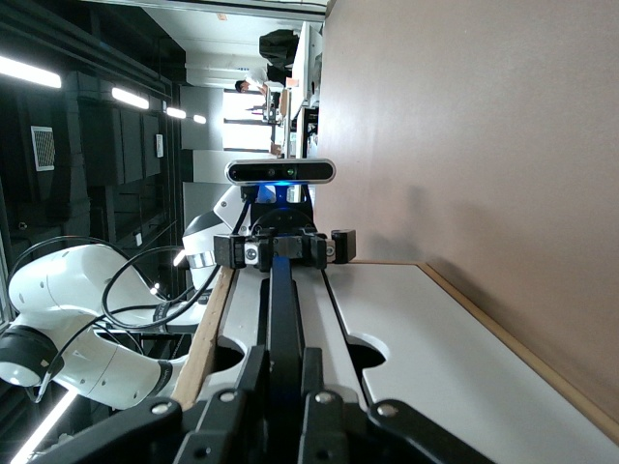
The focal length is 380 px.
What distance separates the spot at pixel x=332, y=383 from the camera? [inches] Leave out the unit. 7
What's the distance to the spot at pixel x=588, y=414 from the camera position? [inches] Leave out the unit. 7
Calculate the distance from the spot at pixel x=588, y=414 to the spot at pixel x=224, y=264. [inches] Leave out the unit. 10
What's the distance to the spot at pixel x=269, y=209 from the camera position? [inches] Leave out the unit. 15
